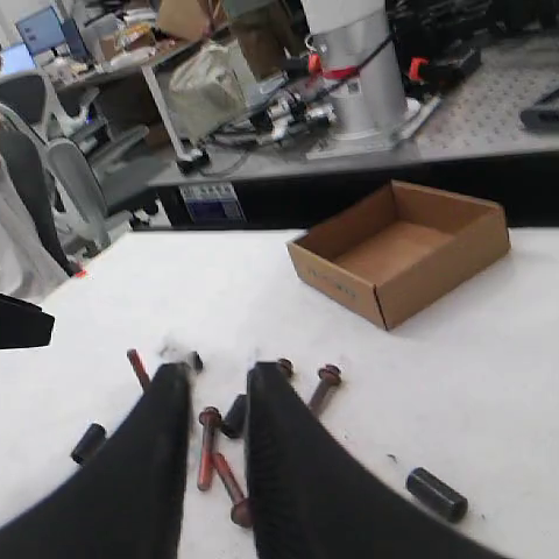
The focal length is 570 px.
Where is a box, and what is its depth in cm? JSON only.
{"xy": [401, 250], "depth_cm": 61.2}
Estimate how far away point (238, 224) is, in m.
0.909
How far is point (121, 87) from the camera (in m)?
3.916
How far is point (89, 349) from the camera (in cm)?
68.3
